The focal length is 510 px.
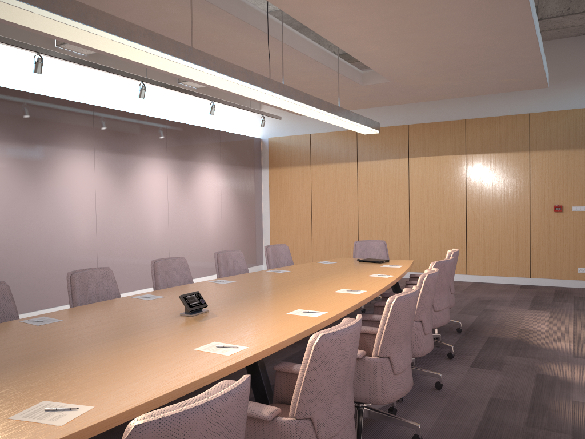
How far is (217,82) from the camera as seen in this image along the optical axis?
12.3 ft

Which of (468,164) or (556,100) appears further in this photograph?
(468,164)

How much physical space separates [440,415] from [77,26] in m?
3.31

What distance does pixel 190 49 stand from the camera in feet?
10.9

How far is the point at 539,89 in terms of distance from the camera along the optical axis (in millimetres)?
8854

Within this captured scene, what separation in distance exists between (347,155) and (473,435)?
25.9ft

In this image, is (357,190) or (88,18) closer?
(88,18)

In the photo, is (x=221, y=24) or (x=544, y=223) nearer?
(x=221, y=24)

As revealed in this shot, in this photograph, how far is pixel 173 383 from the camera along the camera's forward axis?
2103 mm

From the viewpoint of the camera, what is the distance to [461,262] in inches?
377

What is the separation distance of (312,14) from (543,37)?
6.07 meters

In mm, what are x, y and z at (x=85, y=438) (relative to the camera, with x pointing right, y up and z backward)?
(-689, -730, -1689)

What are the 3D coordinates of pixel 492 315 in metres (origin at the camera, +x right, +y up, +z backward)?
(2.61, -1.26, -6.62)

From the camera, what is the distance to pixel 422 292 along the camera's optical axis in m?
3.80

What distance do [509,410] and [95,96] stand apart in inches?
285

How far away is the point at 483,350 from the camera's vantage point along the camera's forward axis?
5086mm

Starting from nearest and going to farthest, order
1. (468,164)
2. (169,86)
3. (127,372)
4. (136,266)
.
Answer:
1. (127,372)
2. (169,86)
3. (136,266)
4. (468,164)

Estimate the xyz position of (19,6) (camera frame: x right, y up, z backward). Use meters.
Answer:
(-1.24, 0.97, -2.30)

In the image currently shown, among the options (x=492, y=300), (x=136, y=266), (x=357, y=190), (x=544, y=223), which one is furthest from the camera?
(x=357, y=190)

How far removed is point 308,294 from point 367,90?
13.1 ft

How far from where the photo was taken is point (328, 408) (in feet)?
7.13

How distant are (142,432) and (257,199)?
10337 millimetres

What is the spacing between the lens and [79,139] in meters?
7.39
